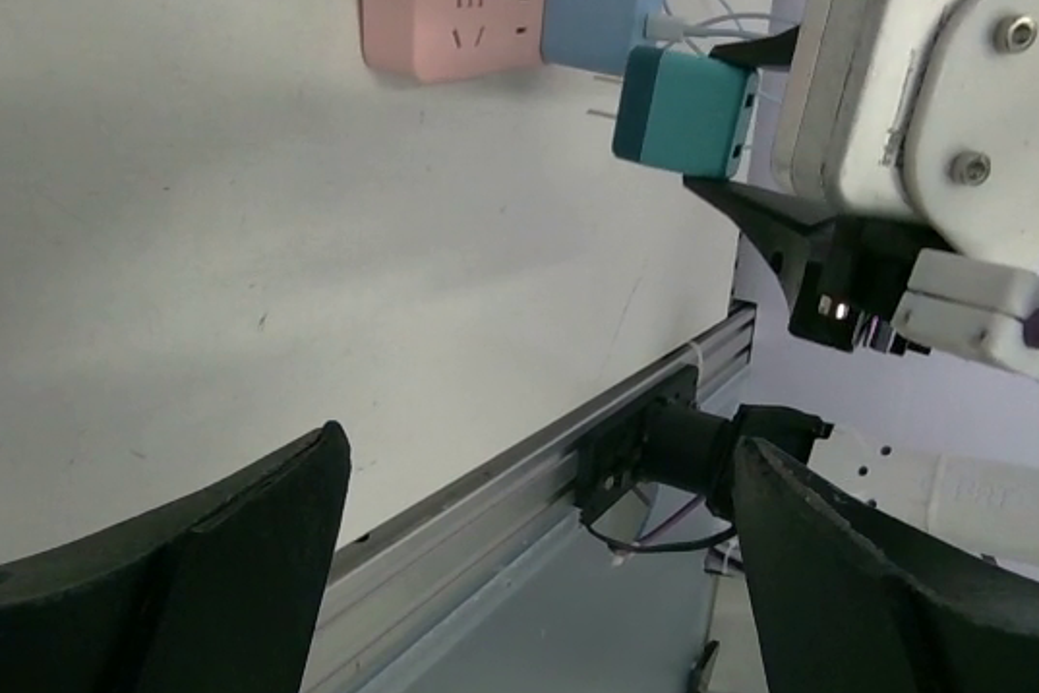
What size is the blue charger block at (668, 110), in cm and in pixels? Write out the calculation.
Actual span ≈ 4.6 cm
Edge pixels: (619, 102), (747, 125)
Span in pixels = sqrt((747 - 619)^2 + (125 - 102)^2) = 130 px
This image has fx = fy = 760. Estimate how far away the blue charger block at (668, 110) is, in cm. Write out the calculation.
Distance from the camera = focal length * actual span / span in pixels = 760 * 4.6 / 130 = 26.9 cm
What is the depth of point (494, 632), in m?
0.47
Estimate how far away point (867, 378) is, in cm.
79.3
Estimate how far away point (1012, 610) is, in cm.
6.7
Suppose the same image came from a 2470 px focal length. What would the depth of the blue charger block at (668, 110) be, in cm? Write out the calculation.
Distance from the camera = focal length * actual span / span in pixels = 2470 * 4.6 / 130 = 87.4 cm
